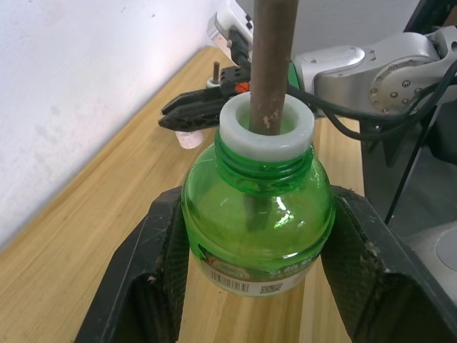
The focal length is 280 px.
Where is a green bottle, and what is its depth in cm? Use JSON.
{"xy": [259, 206], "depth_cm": 6.4}
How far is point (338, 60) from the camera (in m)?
0.22
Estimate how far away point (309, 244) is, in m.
0.07
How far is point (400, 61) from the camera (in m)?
0.20
